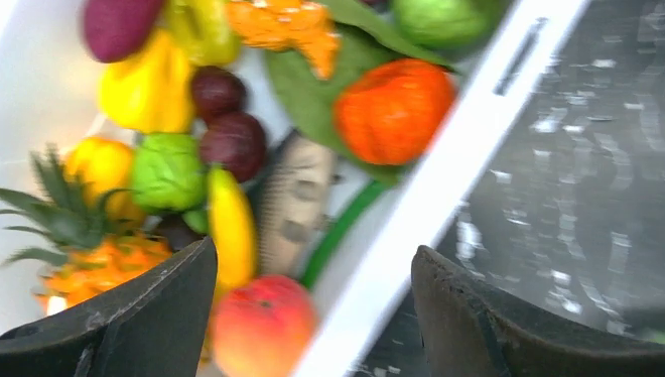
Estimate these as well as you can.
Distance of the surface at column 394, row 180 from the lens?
about 12.9in

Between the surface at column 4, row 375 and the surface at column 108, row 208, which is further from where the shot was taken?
the surface at column 108, row 208

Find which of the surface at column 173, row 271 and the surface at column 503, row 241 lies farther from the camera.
the surface at column 503, row 241

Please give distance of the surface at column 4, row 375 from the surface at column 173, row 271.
about 2.5in

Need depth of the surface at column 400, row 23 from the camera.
about 11.8in

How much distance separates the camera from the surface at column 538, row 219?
about 12.6in

